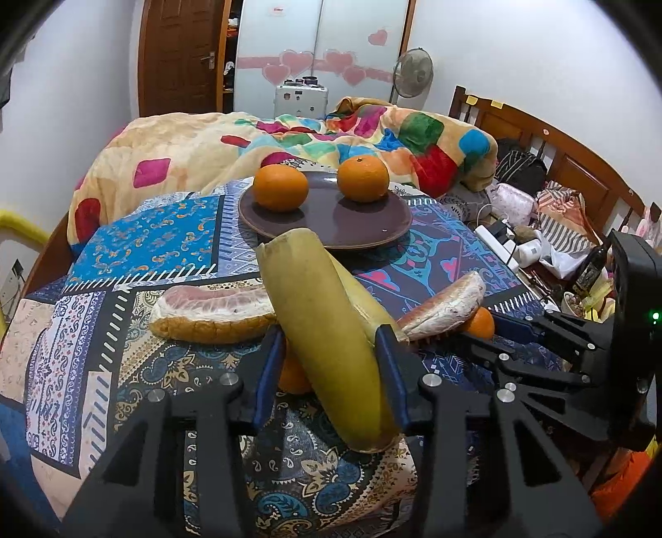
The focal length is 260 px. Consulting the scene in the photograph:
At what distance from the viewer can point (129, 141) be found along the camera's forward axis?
46.1 cm

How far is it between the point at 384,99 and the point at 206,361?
2.409 m

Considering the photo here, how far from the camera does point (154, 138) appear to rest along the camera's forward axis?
49.4 cm

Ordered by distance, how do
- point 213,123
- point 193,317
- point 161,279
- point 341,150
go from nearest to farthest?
point 193,317, point 161,279, point 341,150, point 213,123

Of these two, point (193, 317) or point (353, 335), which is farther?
point (193, 317)

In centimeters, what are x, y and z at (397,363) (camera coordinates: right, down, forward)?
(2.4, 3.6, 8.7)

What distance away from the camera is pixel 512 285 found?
23.5cm

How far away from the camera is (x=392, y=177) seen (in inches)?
23.04

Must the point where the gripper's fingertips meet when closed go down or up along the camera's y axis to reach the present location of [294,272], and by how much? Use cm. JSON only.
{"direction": "up", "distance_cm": 3.3}

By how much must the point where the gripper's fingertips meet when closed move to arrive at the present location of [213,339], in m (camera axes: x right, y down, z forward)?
(-0.076, 0.012, 0.016)

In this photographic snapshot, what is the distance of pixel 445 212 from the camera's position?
1.119ft

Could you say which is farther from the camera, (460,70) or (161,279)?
(460,70)

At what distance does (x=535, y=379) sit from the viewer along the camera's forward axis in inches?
3.88

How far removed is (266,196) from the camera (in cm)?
25.3

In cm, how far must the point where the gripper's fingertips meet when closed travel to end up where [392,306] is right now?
8.2

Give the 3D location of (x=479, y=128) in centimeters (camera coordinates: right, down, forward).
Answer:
(91.9, -86.5, 121.7)

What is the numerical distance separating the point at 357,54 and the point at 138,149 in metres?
1.961

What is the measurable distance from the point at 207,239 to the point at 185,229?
0.038 m

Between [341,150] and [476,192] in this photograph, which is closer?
[341,150]

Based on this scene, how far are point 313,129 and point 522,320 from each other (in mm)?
1018

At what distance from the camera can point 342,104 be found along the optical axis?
3.339 feet

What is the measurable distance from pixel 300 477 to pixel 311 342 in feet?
0.246

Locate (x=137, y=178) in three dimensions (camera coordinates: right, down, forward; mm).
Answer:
(-435, -197, 420)

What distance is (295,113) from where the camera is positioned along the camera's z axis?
1.495 meters

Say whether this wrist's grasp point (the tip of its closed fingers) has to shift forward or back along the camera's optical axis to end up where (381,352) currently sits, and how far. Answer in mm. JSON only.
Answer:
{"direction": "back", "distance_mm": 32}

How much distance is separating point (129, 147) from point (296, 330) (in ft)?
2.329

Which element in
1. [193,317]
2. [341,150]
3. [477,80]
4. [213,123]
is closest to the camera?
[193,317]
